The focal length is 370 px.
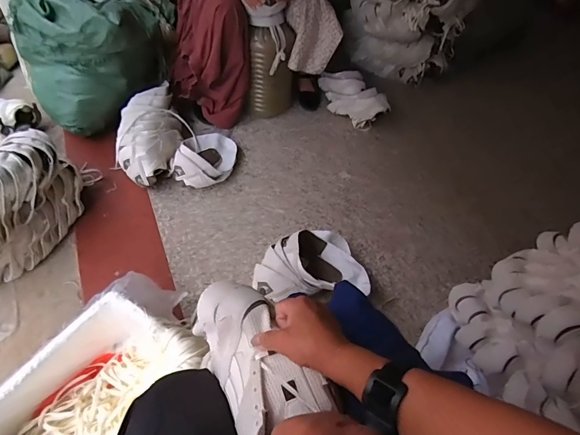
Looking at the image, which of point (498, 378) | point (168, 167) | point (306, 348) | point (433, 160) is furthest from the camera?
point (433, 160)

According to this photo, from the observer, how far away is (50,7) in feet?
3.42

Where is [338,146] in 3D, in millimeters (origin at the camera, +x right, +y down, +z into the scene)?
(177, -259, 1346)

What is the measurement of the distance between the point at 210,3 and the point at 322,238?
79.9 centimetres

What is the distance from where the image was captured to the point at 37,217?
960 millimetres

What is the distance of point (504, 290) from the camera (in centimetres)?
78.2

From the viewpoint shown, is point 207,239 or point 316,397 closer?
point 316,397

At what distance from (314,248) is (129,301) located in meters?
0.46

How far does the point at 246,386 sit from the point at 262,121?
1137 mm

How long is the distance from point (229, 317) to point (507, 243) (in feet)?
3.28

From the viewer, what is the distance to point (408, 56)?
1.57 meters

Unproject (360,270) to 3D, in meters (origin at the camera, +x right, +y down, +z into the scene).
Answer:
(0.180, 0.135, 0.943)

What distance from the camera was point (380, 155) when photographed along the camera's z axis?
1322 mm

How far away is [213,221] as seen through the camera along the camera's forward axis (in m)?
1.11

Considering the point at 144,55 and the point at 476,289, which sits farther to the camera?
the point at 144,55

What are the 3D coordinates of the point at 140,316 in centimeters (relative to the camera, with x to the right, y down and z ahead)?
(-29.8, 19.8, 74.3)

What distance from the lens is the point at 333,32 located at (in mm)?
1253

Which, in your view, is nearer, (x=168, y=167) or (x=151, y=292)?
(x=151, y=292)

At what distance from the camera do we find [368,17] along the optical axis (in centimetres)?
150.3

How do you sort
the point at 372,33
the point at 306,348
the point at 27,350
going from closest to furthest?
the point at 306,348 < the point at 27,350 < the point at 372,33

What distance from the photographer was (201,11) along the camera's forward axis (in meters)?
1.17

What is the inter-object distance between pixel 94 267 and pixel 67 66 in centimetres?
62.9

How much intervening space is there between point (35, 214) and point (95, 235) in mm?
149
